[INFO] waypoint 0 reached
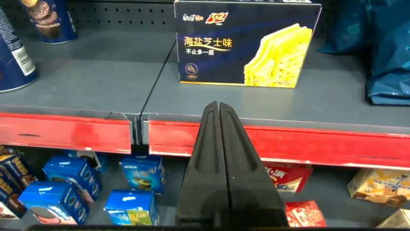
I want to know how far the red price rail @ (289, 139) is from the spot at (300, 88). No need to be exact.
about 0.09 m
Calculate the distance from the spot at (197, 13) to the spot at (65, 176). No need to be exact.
about 0.51 m
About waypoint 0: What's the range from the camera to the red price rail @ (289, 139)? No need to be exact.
about 0.24 m
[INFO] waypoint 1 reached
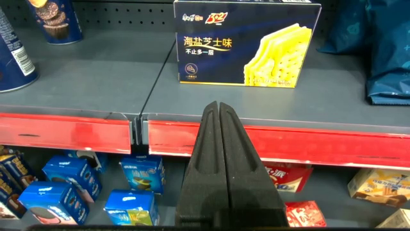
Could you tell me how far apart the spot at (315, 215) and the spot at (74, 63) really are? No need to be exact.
about 0.57 m
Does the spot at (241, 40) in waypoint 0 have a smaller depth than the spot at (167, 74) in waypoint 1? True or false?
true
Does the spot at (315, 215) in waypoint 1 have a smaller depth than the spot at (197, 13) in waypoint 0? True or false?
false
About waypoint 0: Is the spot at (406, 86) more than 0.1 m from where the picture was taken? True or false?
true
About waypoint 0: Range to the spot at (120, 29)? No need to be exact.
about 0.47 m
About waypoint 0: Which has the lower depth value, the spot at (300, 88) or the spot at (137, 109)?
the spot at (137, 109)
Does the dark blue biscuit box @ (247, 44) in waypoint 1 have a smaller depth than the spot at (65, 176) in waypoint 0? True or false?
true
